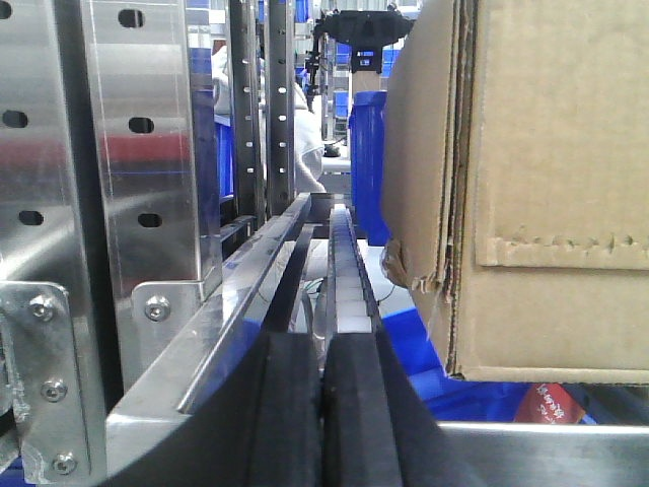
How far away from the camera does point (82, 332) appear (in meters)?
0.274

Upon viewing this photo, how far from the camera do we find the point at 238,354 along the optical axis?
0.729 feet

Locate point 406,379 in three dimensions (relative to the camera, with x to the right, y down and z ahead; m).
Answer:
(0.016, 0.026, 0.083)

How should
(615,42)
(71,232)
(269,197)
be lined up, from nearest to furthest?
(615,42) < (71,232) < (269,197)

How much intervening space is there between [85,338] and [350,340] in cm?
22.9

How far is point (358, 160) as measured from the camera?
69.5 cm

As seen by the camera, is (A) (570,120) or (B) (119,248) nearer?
(A) (570,120)

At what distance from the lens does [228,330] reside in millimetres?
228

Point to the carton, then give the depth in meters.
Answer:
(548, 183), 0.213 meters

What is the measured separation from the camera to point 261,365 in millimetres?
82

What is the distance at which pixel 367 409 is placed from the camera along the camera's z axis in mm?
75

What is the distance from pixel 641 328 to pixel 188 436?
0.756ft

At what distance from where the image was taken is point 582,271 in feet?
0.730

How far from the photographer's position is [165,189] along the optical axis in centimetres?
25.8

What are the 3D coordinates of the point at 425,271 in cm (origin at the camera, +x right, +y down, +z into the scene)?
(5.8, 2.6, 25.6)

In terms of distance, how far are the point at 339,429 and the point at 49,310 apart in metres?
0.244

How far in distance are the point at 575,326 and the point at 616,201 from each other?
58mm

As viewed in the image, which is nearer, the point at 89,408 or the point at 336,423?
the point at 336,423
